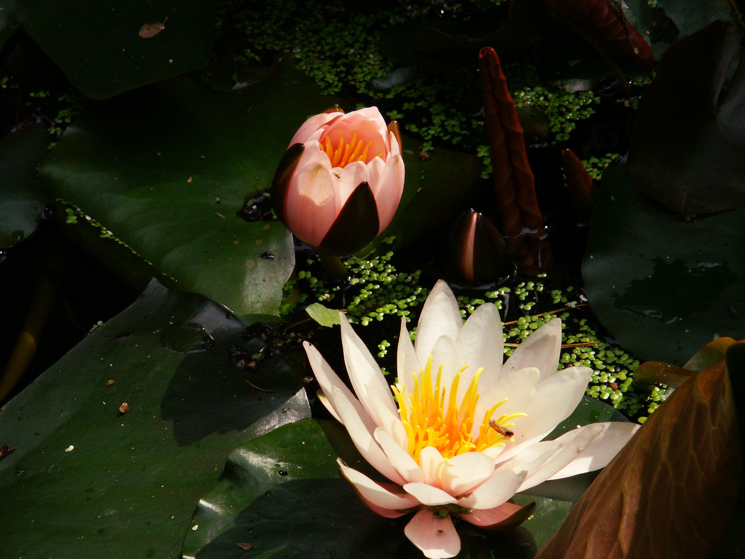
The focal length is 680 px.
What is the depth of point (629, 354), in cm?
28.8
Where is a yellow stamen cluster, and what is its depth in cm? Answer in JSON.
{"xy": [447, 415], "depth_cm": 22.7}
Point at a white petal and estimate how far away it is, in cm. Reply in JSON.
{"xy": [364, 372], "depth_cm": 23.0}
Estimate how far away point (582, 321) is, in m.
0.301
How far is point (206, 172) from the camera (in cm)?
33.0
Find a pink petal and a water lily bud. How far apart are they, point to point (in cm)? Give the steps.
Pink petal: pixel (311, 203), depth ≈ 26.1 cm
Water lily bud: pixel (340, 179), depth ≈ 25.9 cm
Gap in the image plane ≈ 1.5 cm
Depth gap = 26.1 - 25.9 = 0.2 cm
Distance = sqrt(gap in the image plane^2 + depth gap^2) = sqrt(1.5^2 + 0.2^2) = 1.5 cm
